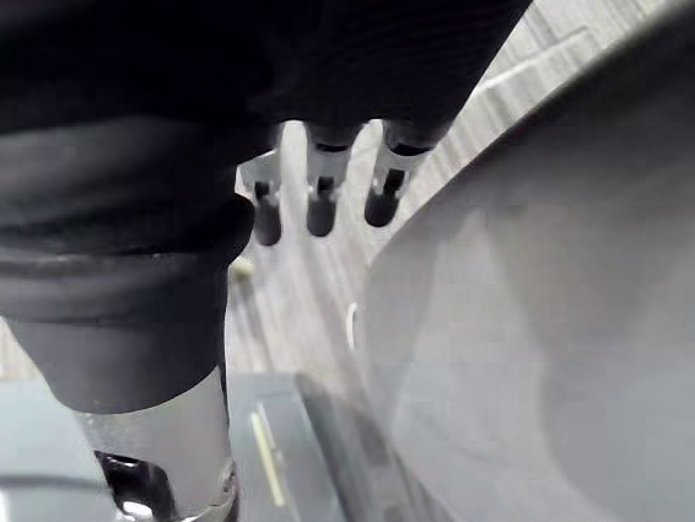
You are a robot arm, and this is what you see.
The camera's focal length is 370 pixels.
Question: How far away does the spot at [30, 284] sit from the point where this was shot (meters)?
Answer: 0.05 meters

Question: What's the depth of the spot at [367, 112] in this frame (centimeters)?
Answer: 7 centimeters

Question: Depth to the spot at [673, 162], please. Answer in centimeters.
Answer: 13 centimeters

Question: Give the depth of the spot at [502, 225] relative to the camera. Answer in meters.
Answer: 0.18 meters

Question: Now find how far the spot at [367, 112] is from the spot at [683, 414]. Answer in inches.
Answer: 6 inches

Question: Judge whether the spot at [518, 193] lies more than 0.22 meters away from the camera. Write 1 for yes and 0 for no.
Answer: 0

